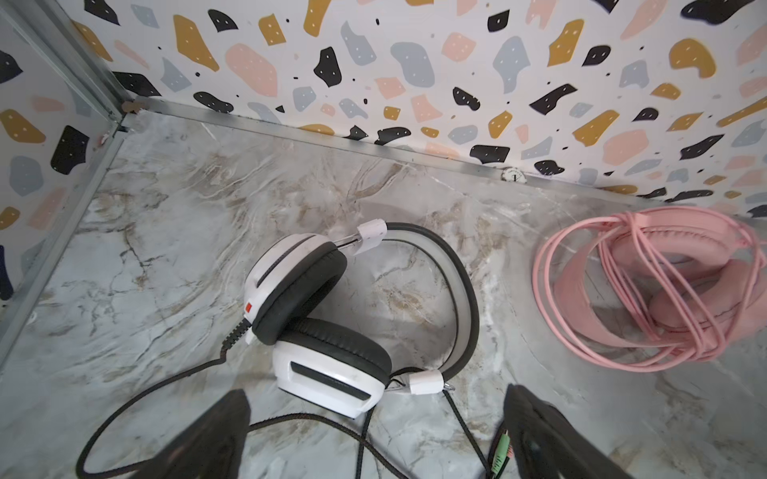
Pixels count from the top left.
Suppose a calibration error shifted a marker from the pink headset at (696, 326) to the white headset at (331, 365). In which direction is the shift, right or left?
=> left
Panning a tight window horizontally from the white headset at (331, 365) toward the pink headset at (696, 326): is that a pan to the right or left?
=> right
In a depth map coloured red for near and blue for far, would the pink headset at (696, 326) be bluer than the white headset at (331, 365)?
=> yes
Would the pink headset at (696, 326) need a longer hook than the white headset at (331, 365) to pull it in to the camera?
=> yes
